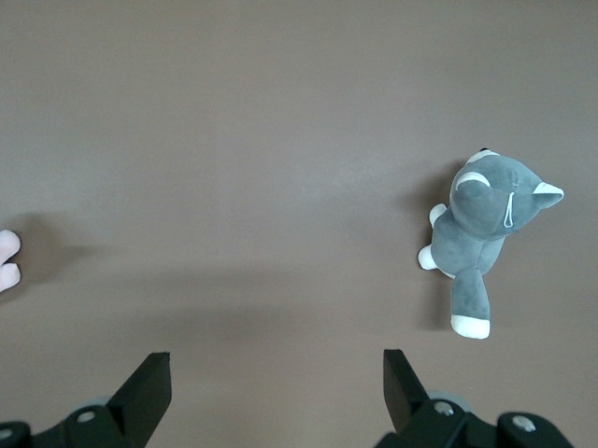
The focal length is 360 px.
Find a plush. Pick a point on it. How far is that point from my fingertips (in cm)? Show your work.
Where the fingertips would meet: pixel (277, 357), depth ≈ 16.4 cm
Plush: pixel (9, 240), depth ≈ 57.8 cm
Ahead = object depth - fingertip depth = 57.8 - 16.4 = 41.4 cm
Right of the fingertips ≈ -46.0 cm
Down from the fingertips ≈ -3.6 cm
Distance = √(ahead² + right² + down²) = √(41.4² + (-46.0)² + (-3.6)²) = 62.0 cm
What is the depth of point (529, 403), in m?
0.627
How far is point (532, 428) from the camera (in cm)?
9.2
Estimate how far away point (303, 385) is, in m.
0.620
